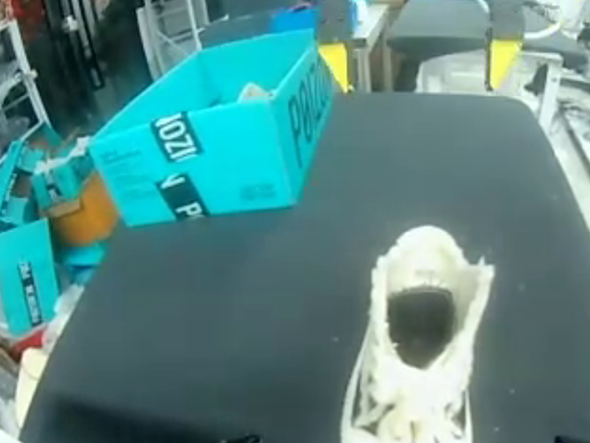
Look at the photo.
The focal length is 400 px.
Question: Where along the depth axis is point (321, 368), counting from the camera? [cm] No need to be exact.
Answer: 34 cm

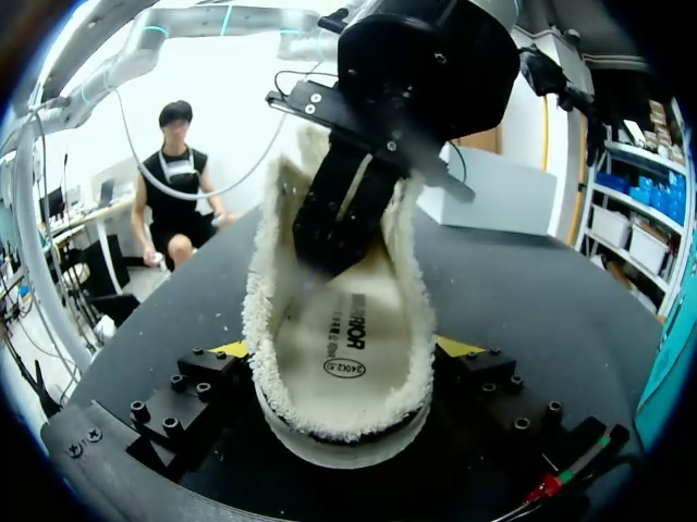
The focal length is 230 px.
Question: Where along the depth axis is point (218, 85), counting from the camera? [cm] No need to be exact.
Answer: 118 cm

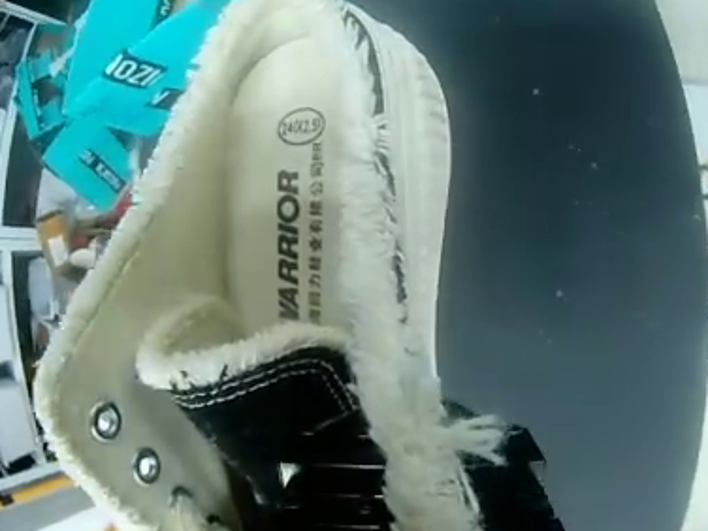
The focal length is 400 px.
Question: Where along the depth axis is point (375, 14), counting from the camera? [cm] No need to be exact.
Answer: 36 cm

